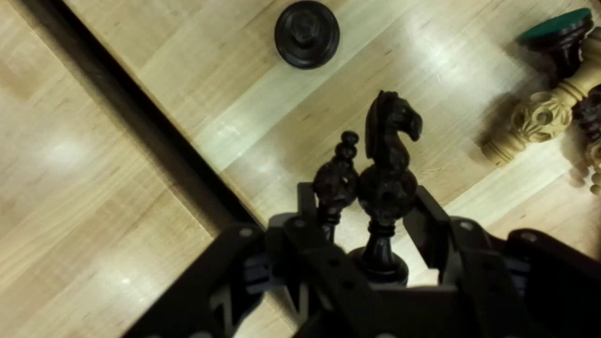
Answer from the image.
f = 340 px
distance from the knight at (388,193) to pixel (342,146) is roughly 30 mm
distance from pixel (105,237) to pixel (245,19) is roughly 170 mm
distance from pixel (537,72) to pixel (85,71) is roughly 271 mm
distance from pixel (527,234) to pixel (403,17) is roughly 134 mm
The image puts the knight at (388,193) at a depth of 147 mm.
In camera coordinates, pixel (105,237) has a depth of 233 mm.
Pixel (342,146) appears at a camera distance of 159 mm.
